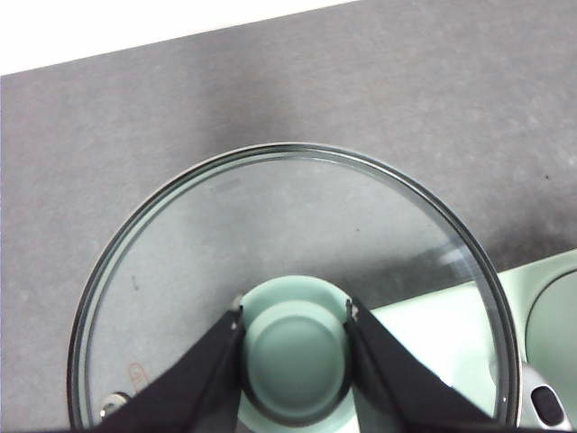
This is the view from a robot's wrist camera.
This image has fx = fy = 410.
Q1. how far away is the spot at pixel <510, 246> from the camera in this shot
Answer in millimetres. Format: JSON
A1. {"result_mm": 431}

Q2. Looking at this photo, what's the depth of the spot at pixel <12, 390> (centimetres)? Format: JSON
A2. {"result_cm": 36.7}

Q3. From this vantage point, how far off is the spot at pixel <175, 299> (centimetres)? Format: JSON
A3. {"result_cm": 39.1}

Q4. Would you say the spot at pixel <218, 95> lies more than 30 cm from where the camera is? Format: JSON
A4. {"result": true}

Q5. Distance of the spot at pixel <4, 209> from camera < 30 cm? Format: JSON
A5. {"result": false}

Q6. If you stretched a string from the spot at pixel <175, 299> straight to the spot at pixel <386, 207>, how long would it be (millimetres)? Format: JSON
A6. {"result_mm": 226}

